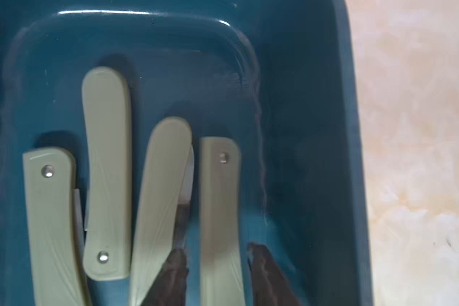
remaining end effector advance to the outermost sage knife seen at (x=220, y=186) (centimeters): 4
